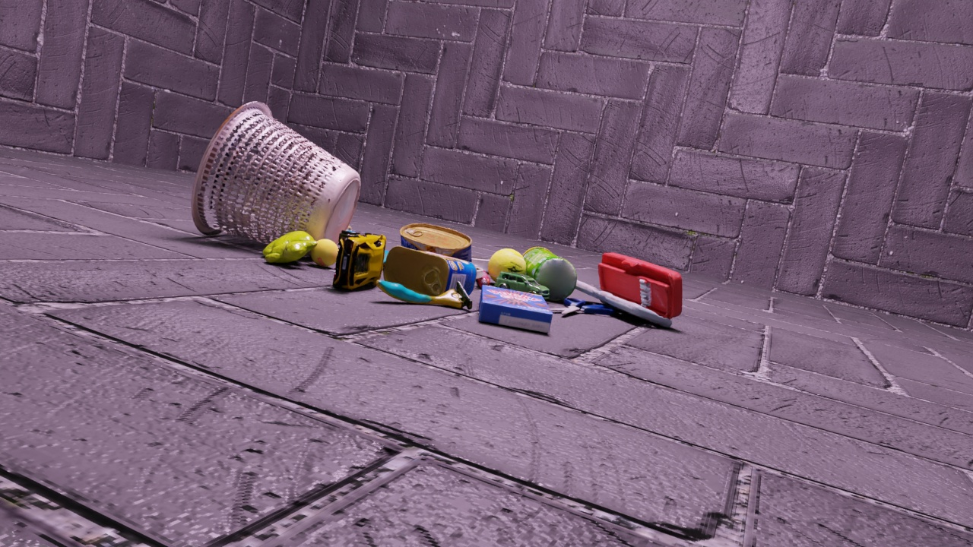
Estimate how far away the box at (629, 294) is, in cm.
112.6
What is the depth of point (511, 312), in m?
0.874
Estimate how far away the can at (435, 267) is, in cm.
95.6
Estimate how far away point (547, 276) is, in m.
1.179
